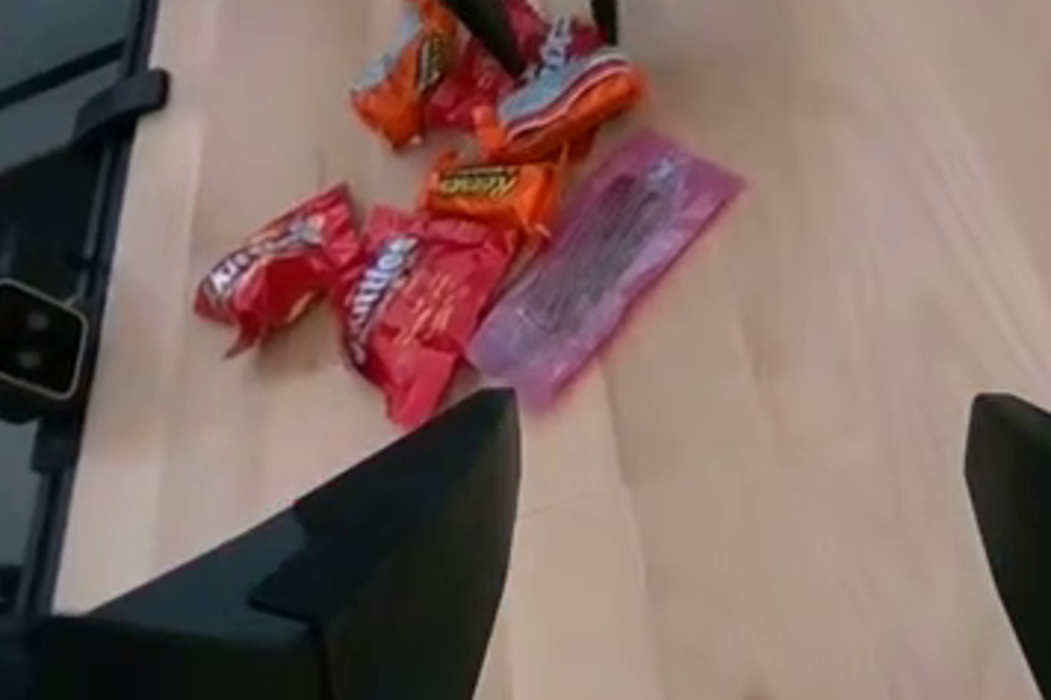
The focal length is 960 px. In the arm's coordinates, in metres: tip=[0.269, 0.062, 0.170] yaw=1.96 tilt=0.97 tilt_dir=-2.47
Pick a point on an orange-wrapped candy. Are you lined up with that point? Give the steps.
Orange-wrapped candy: at (500, 193)
Going straight down, the gripper lands at: (956, 659)
Offset right in the picture ≈ -0.137 m
Offset up in the picture ≈ 0.166 m
Picture right, in the arm's axes = (cos(yaw), sin(yaw)) = (cos(1.96), sin(1.96)) = (-0.379, 0.925)
Picture up, in the arm's axes = (-sin(yaw), cos(yaw)) = (-0.925, -0.379)
Move = offset right · picture right + offset up · picture up = -0.137 · (-0.379, 0.925) + 0.166 · (-0.925, -0.379) = (-0.102, -0.190) m
Goal = tip + move = (0.269, 0.062) + (-0.102, -0.190) = (0.167, -0.128) m
Length of the move = √((-0.102)² + (-0.190)²) = 0.216 m
Lined up (within 0.02 m)? 0.216 ≥ 0.02, so no
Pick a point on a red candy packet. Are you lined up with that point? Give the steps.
Red candy packet: at (290, 261)
Going straight down, the gripper lands at: (956, 659)
Offset right in the picture ≈ -0.226 m
Offset up in the picture ≈ 0.152 m
Picture right, in the arm's axes = (cos(yaw), sin(yaw)) = (cos(1.96), sin(1.96)) = (-0.379, 0.925)
Picture up, in the arm's axes = (-sin(yaw), cos(yaw)) = (-0.925, -0.379)
Move = offset right · picture right + offset up · picture up = -0.226 · (-0.379, 0.925) + 0.152 · (-0.925, -0.379) = (-0.055, -0.267) m
Goal = tip + move = (0.269, 0.062) + (-0.055, -0.267) = (0.214, -0.205) m
Length of the move = √((-0.055)² + (-0.267)²) = 0.273 m
Lined up (within 0.02 m)? 0.273 ≥ 0.02, so no
